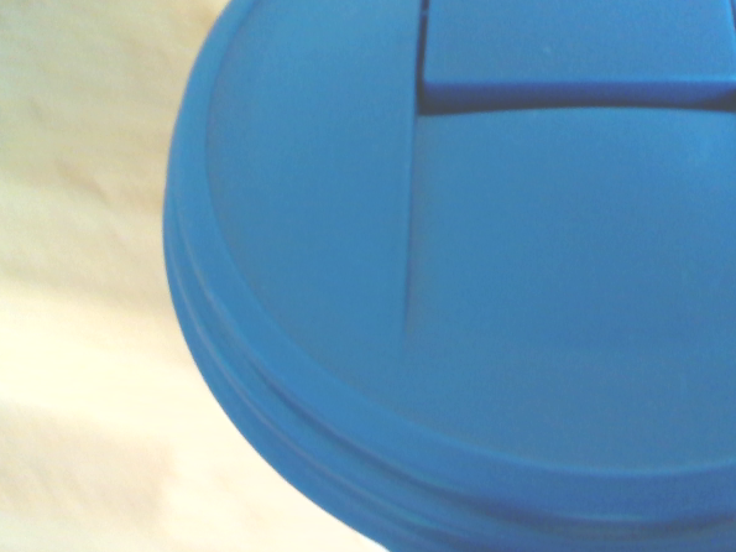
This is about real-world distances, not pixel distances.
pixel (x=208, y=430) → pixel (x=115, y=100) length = 19.4 cm
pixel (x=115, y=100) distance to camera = 42.5 cm
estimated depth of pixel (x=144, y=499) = 35.6 cm
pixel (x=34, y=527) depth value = 34.8 cm
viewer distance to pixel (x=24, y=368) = 37.1 cm
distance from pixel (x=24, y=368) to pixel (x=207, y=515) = 11.6 cm
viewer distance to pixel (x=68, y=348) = 37.6 cm
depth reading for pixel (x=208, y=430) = 36.8 cm
